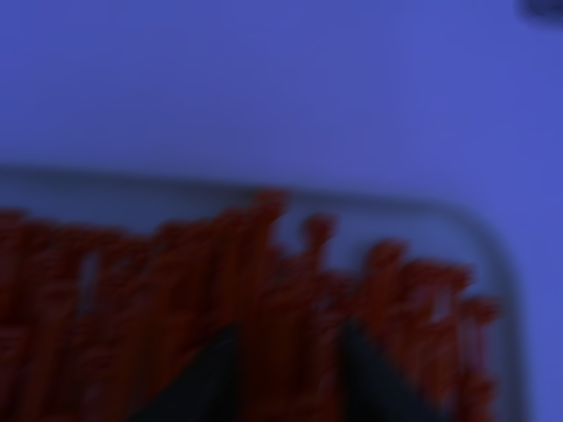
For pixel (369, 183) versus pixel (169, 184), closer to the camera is pixel (169, 184).
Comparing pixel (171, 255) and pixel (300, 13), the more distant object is pixel (300, 13).
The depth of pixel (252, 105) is thirteen centimetres.
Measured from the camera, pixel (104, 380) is ten centimetres away.
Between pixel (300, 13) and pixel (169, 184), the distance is nine centimetres.
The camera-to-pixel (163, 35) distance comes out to thirteen centimetres.
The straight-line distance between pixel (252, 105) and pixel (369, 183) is five centimetres.
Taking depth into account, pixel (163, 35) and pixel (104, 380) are twelve centimetres apart.
